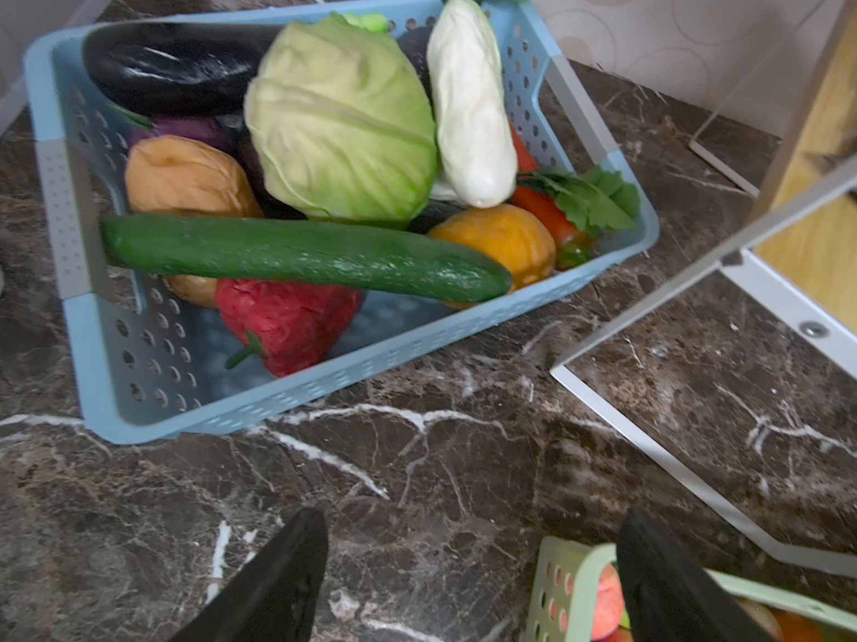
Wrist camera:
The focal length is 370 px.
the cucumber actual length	19.5 centimetres
